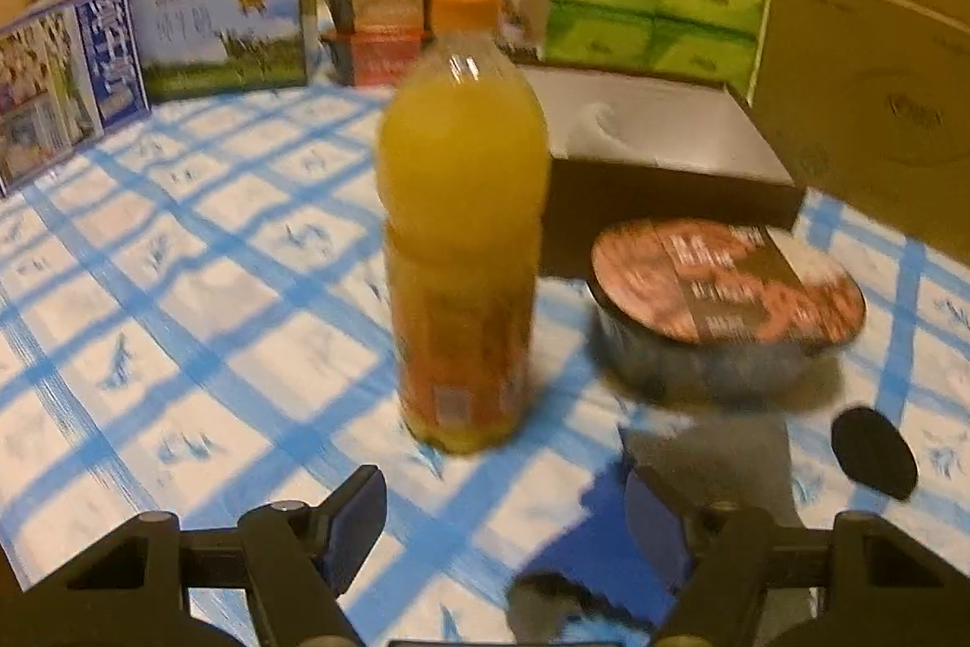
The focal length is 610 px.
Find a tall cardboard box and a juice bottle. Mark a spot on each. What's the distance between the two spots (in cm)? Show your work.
Tall cardboard box: pixel (931, 66), depth ≈ 50.7 cm
Juice bottle: pixel (461, 143), depth ≈ 27.0 cm
Offset in the image plane ≈ 53.3 cm
Depth offset = 50.7 - 27.0 = 23.7 cm
Distance = √(offset in the image plane² + depth offset²) = √(53.3² + 23.7²) = 58.3 cm
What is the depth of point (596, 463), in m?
0.395
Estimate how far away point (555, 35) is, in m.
0.705
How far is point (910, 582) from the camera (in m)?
0.068
